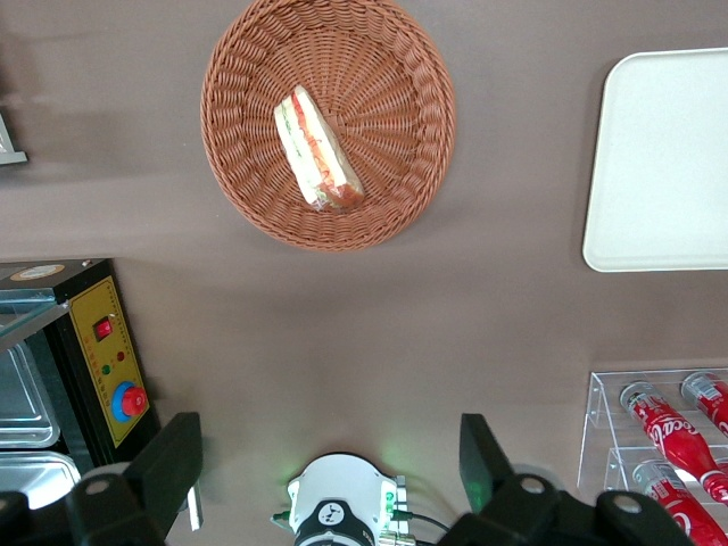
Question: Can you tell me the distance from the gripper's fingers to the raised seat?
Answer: not in frame

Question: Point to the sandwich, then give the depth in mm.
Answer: x=316, y=150, 480 millimetres

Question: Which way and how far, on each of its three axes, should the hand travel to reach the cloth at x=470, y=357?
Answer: no cloth visible

